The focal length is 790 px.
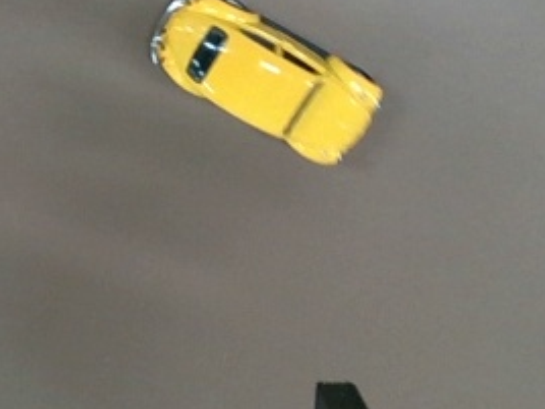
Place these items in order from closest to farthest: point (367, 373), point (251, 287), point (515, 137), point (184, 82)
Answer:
point (184, 82) < point (515, 137) < point (251, 287) < point (367, 373)

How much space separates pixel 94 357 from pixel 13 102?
0.155m

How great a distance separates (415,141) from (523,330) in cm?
12.6

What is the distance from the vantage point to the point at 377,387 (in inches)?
18.38

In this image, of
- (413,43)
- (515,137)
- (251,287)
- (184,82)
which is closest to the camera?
(184,82)

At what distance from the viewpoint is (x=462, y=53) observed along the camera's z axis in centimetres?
38.6

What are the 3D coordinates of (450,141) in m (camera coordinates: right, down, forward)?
(0.085, -0.032, 0.405)

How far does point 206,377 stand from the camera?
18.03 inches

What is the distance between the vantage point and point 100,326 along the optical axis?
439 millimetres

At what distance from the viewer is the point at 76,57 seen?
37.0 centimetres

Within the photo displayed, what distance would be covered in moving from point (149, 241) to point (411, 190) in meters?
0.136

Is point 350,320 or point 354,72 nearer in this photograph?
point 354,72

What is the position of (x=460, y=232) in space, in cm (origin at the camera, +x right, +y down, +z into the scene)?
(9.3, 1.3, 42.8)

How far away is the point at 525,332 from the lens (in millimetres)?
457

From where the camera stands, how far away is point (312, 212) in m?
0.417

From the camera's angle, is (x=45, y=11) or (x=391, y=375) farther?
(x=391, y=375)

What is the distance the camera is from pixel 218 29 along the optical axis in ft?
1.130

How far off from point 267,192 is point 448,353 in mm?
137

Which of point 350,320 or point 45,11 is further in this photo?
point 350,320

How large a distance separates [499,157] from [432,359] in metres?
0.120

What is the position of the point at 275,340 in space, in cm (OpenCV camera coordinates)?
(0.0, 7.3, 45.0)

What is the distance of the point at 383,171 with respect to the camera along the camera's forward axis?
410mm

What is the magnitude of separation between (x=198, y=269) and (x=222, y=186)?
5.0 centimetres
